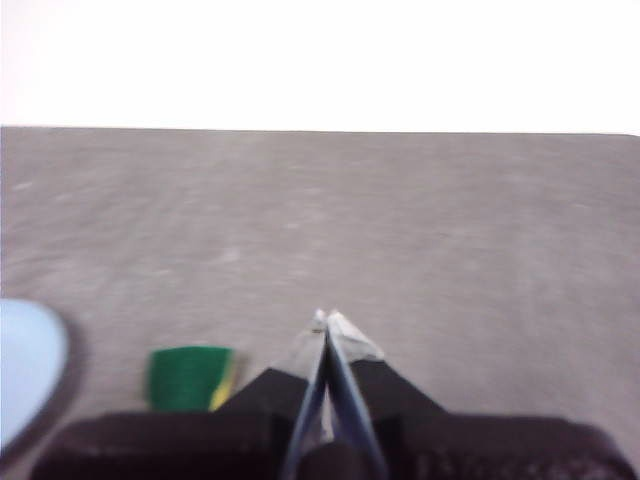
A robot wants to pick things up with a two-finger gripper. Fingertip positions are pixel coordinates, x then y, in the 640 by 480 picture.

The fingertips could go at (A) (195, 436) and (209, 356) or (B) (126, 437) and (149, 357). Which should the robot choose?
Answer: A

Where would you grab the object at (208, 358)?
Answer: [[143, 384], [246, 381]]

